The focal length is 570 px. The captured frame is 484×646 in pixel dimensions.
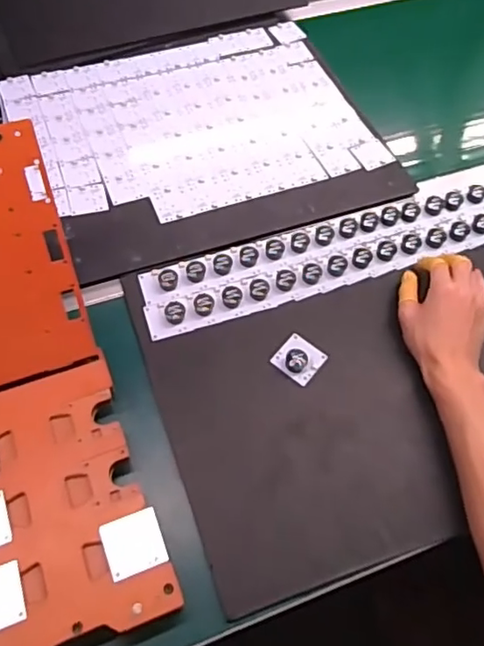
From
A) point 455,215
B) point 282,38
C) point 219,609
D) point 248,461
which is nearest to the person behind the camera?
point 219,609

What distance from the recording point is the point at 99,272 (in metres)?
0.65

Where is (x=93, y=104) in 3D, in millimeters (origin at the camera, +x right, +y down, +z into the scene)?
(-208, -306, 766)

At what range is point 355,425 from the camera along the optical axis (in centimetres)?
59.5

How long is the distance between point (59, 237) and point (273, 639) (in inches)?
27.52

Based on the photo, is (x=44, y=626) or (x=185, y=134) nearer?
(x=44, y=626)

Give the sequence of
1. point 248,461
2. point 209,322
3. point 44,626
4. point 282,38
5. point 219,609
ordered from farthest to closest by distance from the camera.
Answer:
1. point 282,38
2. point 209,322
3. point 248,461
4. point 219,609
5. point 44,626

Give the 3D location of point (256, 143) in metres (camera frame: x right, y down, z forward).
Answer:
(0.020, -0.247, 0.774)

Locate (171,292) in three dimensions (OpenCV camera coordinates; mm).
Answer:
(-80, -36, 648)

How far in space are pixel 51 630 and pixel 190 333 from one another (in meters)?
0.30

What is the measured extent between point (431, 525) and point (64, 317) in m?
0.39

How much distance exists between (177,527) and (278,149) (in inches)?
19.46

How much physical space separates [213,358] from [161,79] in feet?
1.46

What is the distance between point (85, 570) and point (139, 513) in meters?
0.06

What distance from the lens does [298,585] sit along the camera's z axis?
0.52 m

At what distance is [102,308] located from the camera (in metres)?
0.63

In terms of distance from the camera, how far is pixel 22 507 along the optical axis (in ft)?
1.62

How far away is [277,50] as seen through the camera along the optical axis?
85.6 centimetres

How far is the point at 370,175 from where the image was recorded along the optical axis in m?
0.77

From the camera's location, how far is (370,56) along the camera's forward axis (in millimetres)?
1327

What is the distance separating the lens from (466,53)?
51.25 inches

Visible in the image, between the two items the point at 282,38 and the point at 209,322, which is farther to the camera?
the point at 282,38

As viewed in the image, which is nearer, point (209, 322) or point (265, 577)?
point (265, 577)
